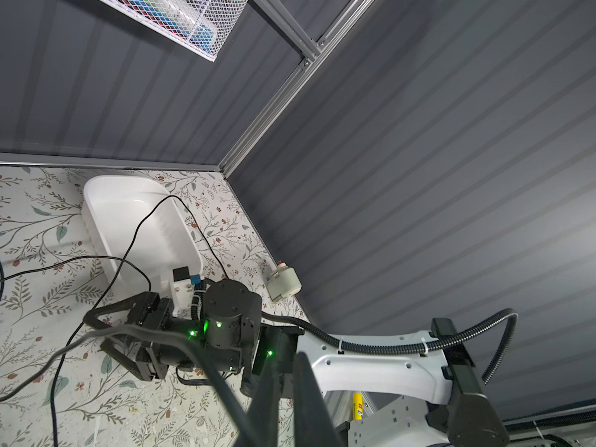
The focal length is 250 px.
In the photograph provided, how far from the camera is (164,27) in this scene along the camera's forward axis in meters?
0.31

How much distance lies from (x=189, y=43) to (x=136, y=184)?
0.31m

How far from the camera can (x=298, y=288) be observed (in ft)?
2.25

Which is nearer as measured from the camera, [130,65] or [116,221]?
[130,65]

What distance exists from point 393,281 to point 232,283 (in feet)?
1.73

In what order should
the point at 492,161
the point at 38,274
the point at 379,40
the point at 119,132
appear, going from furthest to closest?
the point at 379,40 > the point at 492,161 > the point at 119,132 > the point at 38,274

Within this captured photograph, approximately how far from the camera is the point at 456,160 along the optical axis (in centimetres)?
60.8

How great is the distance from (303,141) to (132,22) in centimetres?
48.1

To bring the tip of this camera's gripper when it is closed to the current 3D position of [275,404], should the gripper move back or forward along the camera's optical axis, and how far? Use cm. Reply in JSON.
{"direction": "back", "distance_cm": 2.4}

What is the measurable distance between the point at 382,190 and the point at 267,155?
38.6 cm

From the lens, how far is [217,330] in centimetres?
28.4

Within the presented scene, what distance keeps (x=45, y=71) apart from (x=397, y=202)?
2.442 ft

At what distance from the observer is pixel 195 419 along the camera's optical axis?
41.7 cm

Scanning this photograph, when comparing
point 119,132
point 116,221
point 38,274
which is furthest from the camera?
point 119,132

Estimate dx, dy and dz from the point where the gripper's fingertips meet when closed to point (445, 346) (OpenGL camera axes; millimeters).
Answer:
(180, -85, -213)

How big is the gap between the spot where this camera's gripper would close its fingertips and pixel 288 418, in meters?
0.57

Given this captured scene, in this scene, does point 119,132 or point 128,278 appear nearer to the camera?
point 128,278

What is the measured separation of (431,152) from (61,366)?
796 millimetres

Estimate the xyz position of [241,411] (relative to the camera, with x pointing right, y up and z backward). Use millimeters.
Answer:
(-16, -48, -68)

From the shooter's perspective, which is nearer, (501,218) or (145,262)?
(145,262)

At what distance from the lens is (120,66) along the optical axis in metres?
0.43

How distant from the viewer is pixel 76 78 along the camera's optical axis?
1.337 ft

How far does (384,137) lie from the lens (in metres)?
0.67

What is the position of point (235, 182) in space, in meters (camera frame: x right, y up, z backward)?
(-0.235, 0.142, -0.922)

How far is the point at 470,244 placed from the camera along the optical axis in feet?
2.03

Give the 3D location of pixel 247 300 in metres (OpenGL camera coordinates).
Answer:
(-0.062, -0.087, -0.301)

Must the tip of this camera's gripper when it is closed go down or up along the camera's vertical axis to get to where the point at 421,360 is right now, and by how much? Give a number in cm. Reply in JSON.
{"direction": "down", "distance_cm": 9.7}
